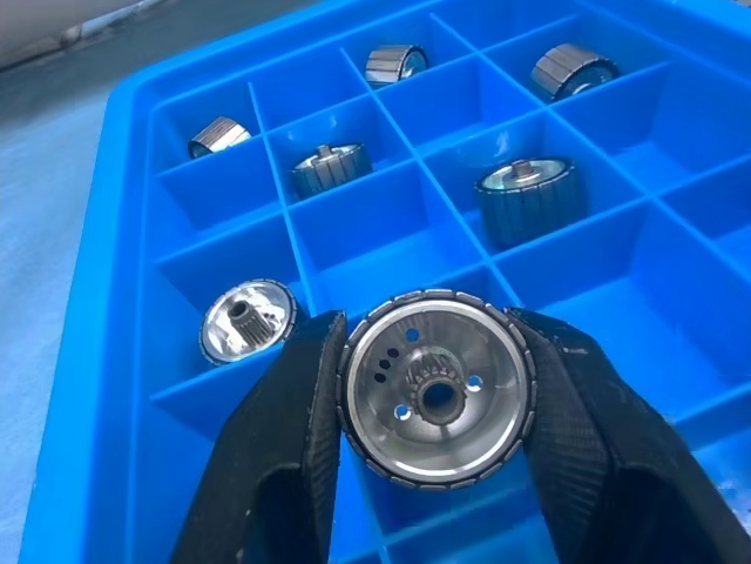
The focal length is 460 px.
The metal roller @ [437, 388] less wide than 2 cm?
No.
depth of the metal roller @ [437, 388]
9.1 cm.
